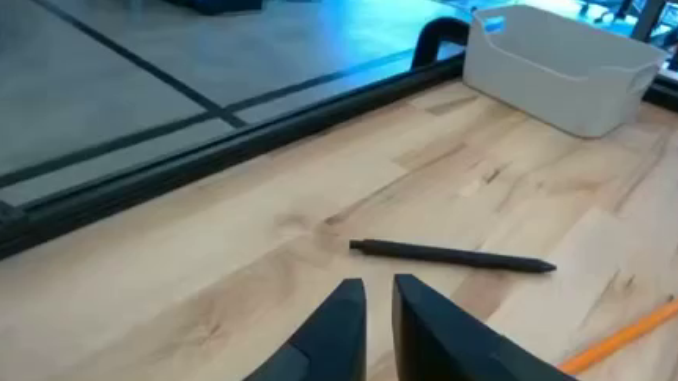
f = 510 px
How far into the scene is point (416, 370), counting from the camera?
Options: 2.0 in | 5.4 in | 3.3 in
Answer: 3.3 in
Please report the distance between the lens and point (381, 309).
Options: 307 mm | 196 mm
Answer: 307 mm
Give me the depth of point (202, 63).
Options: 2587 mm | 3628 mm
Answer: 2587 mm
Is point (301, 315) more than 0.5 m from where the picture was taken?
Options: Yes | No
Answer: No
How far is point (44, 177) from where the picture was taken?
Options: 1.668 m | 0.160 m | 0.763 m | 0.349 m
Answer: 1.668 m
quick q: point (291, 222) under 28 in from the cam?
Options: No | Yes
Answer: Yes
